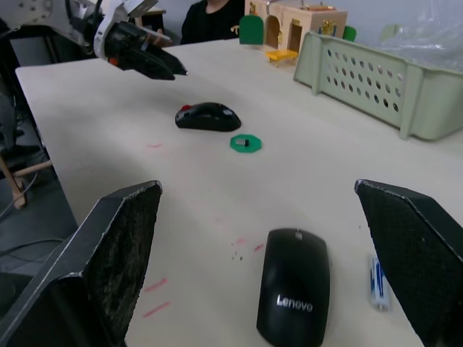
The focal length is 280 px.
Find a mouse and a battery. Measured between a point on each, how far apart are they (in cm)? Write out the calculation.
Mouse: at (294, 285), depth ≈ 21.4 cm
Battery: at (380, 299), depth ≈ 22.4 cm
Offset across the image ≈ 7.4 cm
Depth offset = 22.4 - 21.4 = 1.0 cm
Distance = sqrt(offset across the image^2 + depth offset^2) = sqrt(7.4^2 + 1.0^2) = 7.5 cm
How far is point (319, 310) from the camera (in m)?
0.204
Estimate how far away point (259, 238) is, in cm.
28.1
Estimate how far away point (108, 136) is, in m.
0.433
